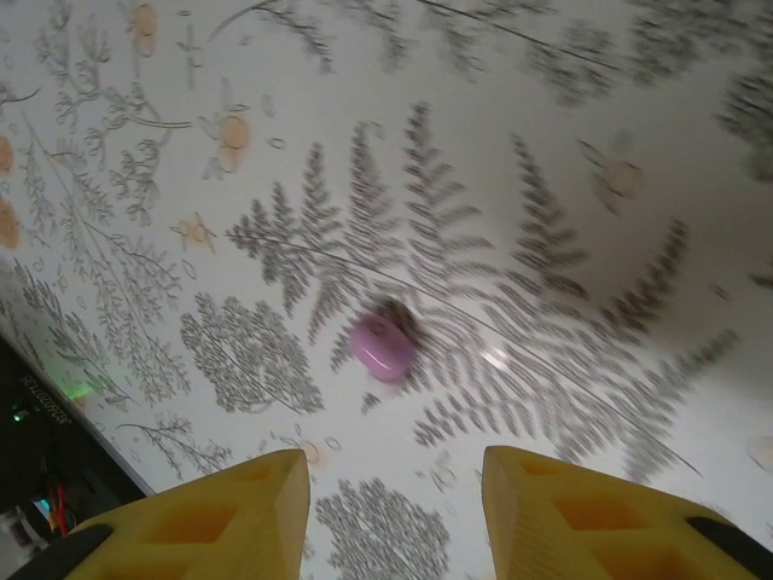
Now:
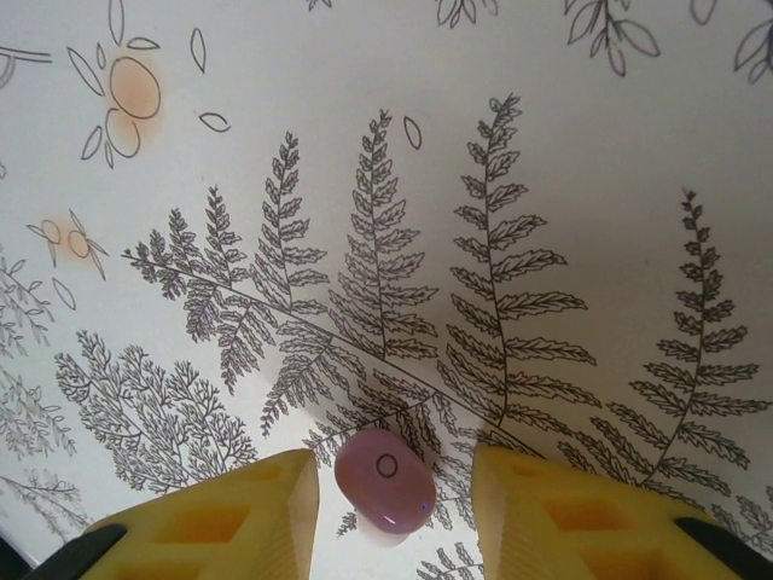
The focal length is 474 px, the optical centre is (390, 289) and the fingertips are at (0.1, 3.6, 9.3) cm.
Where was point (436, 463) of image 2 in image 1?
[414, 338]
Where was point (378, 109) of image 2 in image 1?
[358, 121]
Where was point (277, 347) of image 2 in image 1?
[316, 277]
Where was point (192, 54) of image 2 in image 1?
[265, 109]
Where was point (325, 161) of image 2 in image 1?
[335, 154]
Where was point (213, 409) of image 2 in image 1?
[279, 332]
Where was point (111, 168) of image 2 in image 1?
[220, 181]
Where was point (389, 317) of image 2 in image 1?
[377, 242]
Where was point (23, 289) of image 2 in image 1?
[164, 271]
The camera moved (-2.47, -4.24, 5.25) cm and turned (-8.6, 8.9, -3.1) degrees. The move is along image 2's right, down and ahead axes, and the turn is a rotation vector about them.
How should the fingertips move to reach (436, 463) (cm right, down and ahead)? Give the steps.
Same point in image 1: (414, 338)
Lens distortion: small
With the camera's turn undone = (414, 338) rotated by (8.6, -8.9, 3.1) degrees = (339, 266)
Parallax in y = 266 - 463 = -197 px
Pixels from centre = 266 - 289 = -23 px
Depth = (focal length * move down - pixels from centre * move ahead) / parallax = (474 * (-4.24) - (-23) * 5.25) / (-197) = (-2009.76 - (-120.75)) / (-197) = -1889.01 / (-197) = 9.6 cm
Right of the camera = (x - centre x) * depth / focal length = (436 - 390) * 9.6 / 474 = 0.9 cm
Down from the camera = (y - centre y) * depth / focal length = (463 - 289) * 9.6 / 474 = 3.5 cm
Offset = (right, down, depth) - fingertips = (0.9, 3.5, 9.6) - (0.1, 3.6, 9.3) = (0.8, -0.1, 0.3) cm
If I closed now, would that point be between the fingertips? yes
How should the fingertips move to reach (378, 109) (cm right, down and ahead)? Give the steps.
Same point in image 1: (358, 121)
Lens distortion: small
With the camera's turn undone = (358, 121) rotated by (8.6, -8.9, 3.1) degrees = (290, 27)
Parallax in x = 290 - 378 = -88 px
Pixels from centre = 290 - 390 = -100 px
Depth = (focal length * move right - pixels from centre * move ahead) / parallax = (474 * (-2.47) - (-100) * 5.25) / (-88) = (-1170.78 - (-525)) / (-88) = -645.78 / (-88) = 7.3 cm
Right of the camera = (x - centre x) * depth / focal length = (378 - 390) * 7.3 / 474 = -0.2 cm
Down from the camera = (y - centre y) * depth / focal length = (109 - 289) * 7.3 / 474 = -2.8 cm
Offset = (right, down, depth) - fingertips = (-0.2, -2.8, 7.3) - (0.1, 3.6, 9.3) = (-0.3, -6.4, -2.0) cm
If I closed now, would that point be between the fingertips? no
